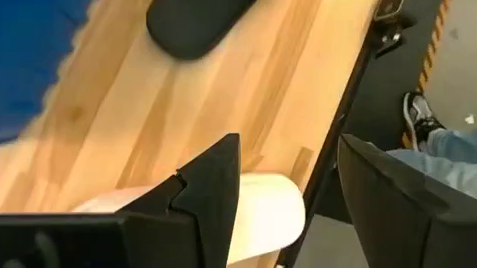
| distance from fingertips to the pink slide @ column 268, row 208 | 23.9 centimetres |
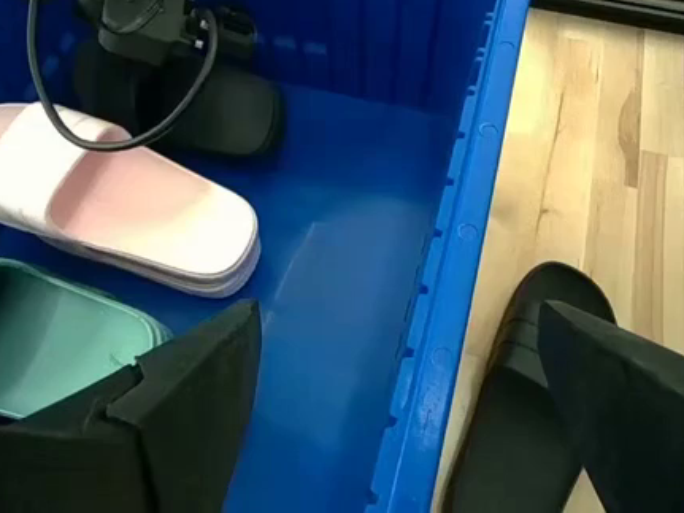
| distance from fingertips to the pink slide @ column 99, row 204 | 35.6 centimetres |
